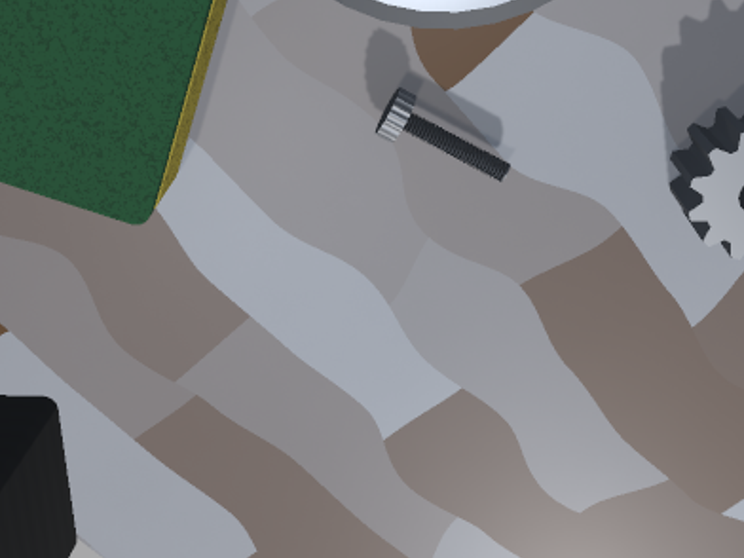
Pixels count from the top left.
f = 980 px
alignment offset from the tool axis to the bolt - 0.0 inches to the right / 0.2 inches up.
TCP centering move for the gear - 2.6 inches to the right / 0.1 inches up.
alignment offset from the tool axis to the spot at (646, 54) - 1.9 inches to the right / 0.9 inches up.
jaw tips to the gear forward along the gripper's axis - 4.4 inches.
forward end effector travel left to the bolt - 4.8 inches.
